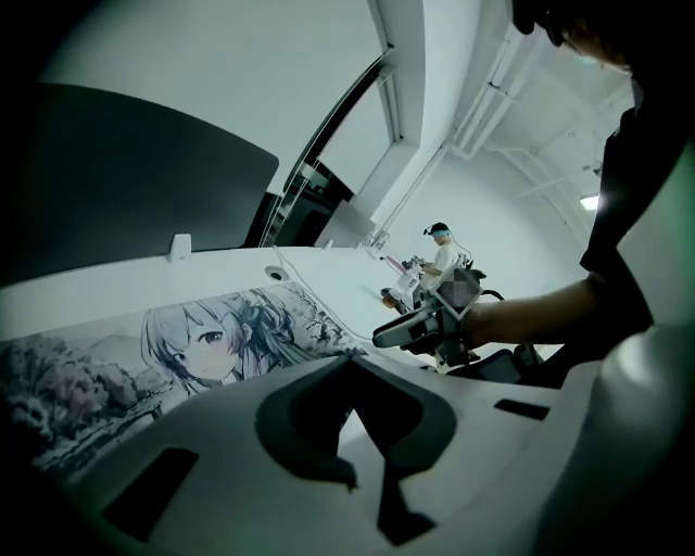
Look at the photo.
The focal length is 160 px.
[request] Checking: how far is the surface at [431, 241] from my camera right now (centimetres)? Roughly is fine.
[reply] Close to 225 centimetres.
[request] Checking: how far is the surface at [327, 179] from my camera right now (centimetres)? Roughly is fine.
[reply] Close to 101 centimetres.
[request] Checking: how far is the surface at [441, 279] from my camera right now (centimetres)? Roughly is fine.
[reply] Close to 23 centimetres.
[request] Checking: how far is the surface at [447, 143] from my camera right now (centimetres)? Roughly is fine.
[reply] Close to 172 centimetres.
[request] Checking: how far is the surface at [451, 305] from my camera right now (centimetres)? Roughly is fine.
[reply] Close to 21 centimetres.
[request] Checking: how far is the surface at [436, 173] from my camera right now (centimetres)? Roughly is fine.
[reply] Close to 201 centimetres.
